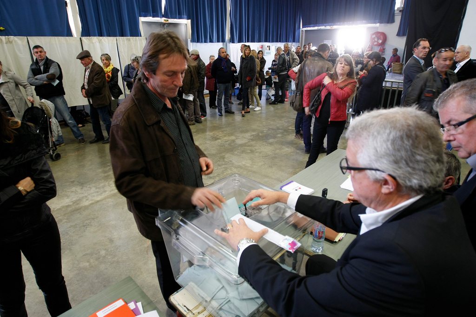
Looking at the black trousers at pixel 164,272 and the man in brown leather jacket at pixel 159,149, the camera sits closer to the man in brown leather jacket.
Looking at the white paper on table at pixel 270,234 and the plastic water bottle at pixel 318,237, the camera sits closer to the white paper on table.
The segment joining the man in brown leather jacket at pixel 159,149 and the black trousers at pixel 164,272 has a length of 631 mm.
